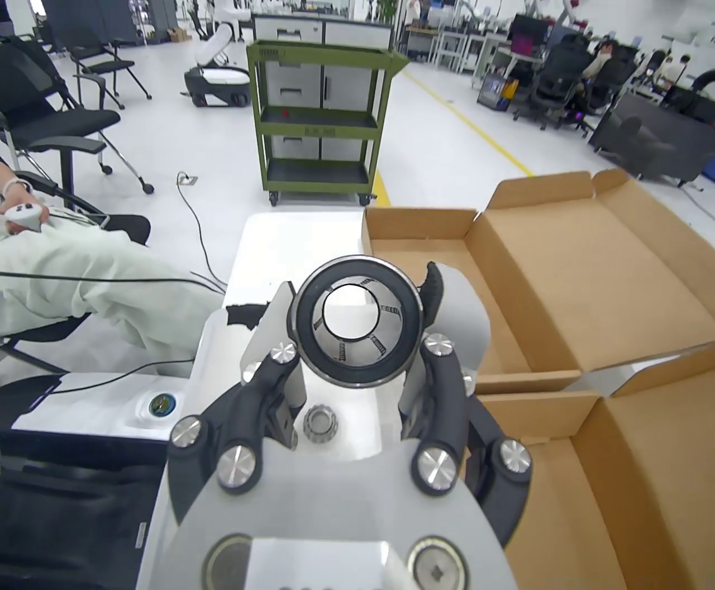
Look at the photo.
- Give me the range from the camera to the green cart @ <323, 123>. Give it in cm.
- That's 140.7 centimeters.
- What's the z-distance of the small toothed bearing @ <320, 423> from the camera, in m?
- It's 0.291 meters away.
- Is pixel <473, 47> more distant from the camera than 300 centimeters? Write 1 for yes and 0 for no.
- 1
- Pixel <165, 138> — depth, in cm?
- Estimated at 225.2 centimeters.
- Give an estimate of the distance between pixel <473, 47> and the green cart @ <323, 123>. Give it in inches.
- roughly 198.0 inches
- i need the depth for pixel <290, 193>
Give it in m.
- I'd say 1.770 meters.
